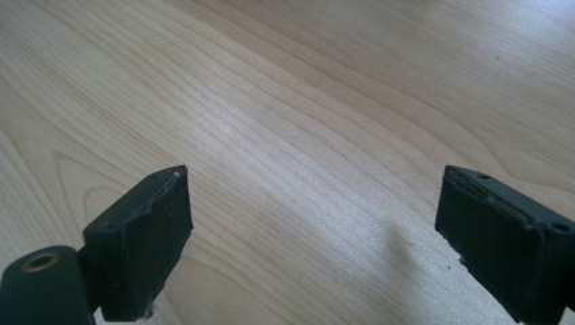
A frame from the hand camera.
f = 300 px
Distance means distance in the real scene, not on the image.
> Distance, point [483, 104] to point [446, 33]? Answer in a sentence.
Measured point to point, point [483, 104] and point [446, 33] are 52 millimeters apart.
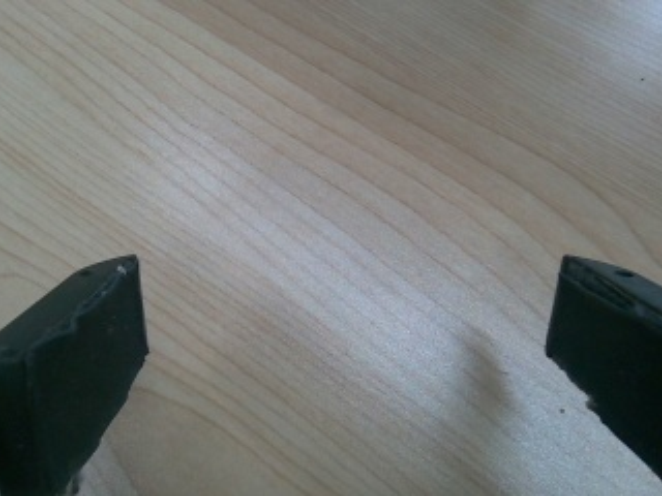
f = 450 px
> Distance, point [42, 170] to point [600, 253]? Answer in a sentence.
Measured point to point, point [42, 170] and point [600, 253] are 172 millimeters apart.
